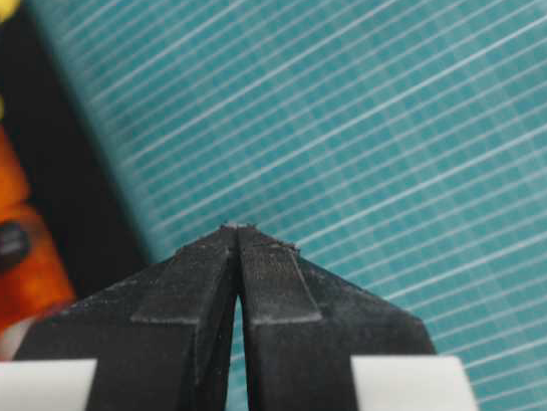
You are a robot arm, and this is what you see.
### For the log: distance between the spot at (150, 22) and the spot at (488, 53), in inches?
8.4 in

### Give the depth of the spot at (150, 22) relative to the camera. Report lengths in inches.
16.5 in

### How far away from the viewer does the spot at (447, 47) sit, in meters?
0.346 m

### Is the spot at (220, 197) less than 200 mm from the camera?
nope

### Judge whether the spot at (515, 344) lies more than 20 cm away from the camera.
yep

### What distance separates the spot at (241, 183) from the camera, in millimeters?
401 mm

